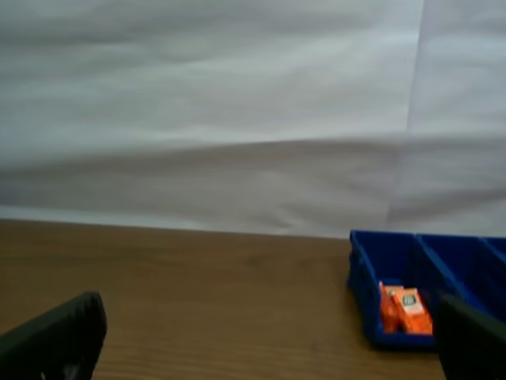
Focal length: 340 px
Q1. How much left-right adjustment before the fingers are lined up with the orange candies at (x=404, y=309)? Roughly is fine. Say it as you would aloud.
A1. sixteen centimetres to the right

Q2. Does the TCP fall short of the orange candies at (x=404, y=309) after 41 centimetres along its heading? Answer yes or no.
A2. no

